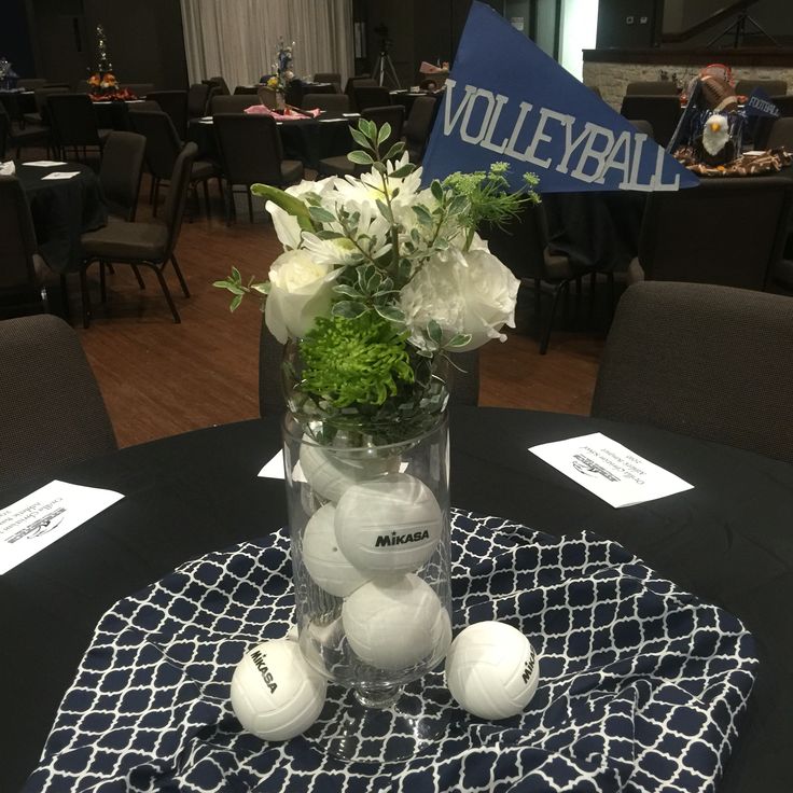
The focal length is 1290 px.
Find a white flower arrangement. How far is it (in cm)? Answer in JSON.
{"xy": [384, 286], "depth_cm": 114.6}
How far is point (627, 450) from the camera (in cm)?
180.6
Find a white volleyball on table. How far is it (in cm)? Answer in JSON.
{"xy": [388, 524], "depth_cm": 118.5}
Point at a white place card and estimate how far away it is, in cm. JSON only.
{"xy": [609, 469], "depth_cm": 175.5}
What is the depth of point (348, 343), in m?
1.15
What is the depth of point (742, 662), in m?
1.31
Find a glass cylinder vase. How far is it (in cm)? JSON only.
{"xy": [371, 558], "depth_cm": 119.0}
